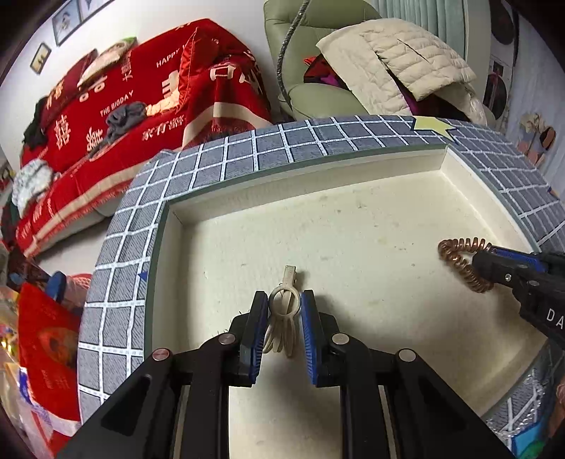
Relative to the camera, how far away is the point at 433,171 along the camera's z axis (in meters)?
0.193

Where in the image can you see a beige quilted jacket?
[406, 60]

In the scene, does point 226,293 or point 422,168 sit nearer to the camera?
point 226,293

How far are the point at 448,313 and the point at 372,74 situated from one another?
1.981ft

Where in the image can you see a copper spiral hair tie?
(459,261)

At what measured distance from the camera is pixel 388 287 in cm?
12.9

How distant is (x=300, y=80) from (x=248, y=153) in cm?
72.5

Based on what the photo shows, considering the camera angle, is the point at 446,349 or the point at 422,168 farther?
the point at 422,168

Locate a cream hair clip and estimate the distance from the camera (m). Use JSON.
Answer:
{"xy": [284, 304], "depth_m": 0.128}

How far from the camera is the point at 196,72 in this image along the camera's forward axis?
0.650m

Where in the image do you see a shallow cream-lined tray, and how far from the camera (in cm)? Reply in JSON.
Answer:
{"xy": [300, 170], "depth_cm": 17.1}

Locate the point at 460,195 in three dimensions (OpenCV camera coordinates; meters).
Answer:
(0.184, -0.049, 0.170)

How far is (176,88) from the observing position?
91.0 centimetres

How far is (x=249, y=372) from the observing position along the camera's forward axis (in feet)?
0.207

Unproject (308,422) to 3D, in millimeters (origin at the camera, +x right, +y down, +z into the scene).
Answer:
(13, 99, 88)

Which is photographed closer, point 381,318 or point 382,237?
point 381,318

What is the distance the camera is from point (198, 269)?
0.158 m

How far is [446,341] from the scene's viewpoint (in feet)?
0.325

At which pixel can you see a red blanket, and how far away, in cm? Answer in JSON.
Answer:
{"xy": [141, 106], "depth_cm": 86.5}

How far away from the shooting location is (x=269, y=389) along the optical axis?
0.103 m

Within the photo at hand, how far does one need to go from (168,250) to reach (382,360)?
0.507 feet

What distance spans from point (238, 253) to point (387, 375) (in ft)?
0.426
